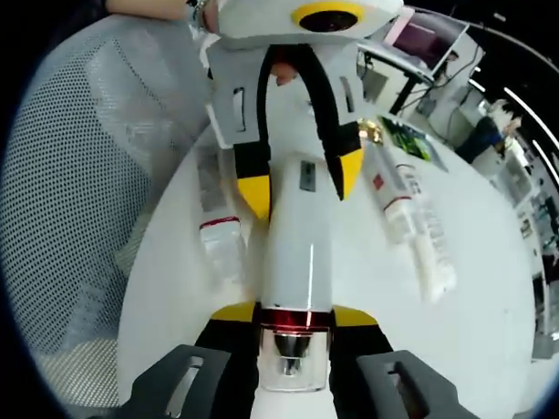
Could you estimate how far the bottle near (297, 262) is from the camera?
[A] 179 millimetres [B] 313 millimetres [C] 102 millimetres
C
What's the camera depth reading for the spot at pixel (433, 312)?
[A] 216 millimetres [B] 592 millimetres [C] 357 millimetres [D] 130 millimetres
D
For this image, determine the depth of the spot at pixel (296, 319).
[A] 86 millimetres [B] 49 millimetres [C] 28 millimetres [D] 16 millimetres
A
